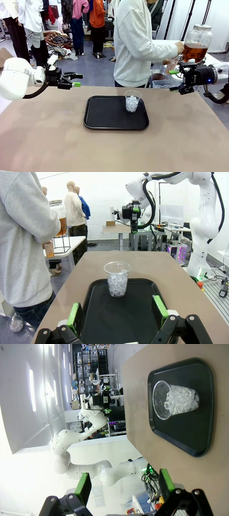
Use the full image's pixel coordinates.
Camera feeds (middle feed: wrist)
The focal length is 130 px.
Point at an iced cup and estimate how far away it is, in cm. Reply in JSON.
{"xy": [117, 279], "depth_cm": 40.4}
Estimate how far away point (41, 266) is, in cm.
44.9
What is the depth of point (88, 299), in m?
0.434
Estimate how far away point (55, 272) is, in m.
2.332
